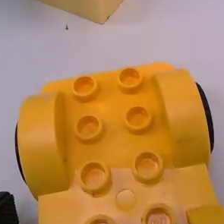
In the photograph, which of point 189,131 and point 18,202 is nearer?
point 189,131

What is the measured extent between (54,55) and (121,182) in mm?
84

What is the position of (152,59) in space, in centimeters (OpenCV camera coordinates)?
(1.9, -2.4, 13.7)

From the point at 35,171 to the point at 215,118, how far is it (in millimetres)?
72

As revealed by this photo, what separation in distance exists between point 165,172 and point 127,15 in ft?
0.323

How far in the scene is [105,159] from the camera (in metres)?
0.088

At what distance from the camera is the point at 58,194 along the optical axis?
0.087 metres

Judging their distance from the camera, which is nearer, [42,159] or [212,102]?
[42,159]

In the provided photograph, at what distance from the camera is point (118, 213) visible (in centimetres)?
8.2

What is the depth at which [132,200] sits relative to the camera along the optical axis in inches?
3.22

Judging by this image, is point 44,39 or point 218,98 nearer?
point 218,98

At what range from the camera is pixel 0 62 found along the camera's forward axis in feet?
0.487

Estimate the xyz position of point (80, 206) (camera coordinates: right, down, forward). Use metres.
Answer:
(-0.008, 0.026, 0.084)

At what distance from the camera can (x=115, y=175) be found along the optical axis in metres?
0.085

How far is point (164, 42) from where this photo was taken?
14.1cm

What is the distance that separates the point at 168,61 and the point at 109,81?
1.74 inches

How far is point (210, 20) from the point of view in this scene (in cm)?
14.5

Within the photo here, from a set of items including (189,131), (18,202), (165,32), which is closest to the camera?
(189,131)

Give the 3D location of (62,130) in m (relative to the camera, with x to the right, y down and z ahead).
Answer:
(-0.015, 0.006, 0.093)

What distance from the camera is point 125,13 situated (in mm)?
154

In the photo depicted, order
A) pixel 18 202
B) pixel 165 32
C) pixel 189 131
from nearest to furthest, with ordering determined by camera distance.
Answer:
pixel 189 131 < pixel 18 202 < pixel 165 32

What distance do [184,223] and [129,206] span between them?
1.5cm
